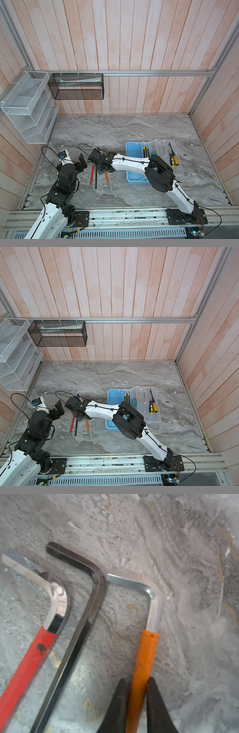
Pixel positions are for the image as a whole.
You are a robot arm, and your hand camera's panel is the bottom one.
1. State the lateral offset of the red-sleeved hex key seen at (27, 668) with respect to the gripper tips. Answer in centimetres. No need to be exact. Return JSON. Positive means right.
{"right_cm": -7}
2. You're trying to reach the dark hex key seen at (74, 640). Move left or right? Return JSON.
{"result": "left"}
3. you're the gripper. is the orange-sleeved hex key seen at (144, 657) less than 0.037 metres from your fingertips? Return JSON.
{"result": true}
